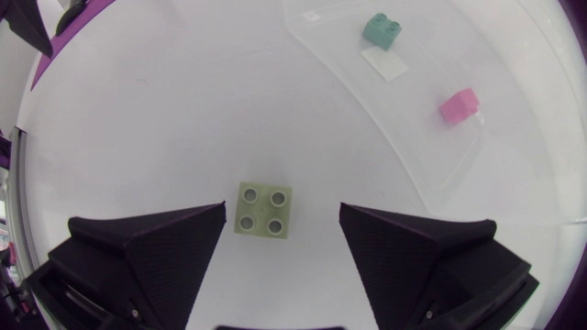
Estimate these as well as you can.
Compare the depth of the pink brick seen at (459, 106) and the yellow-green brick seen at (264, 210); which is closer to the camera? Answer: The yellow-green brick.
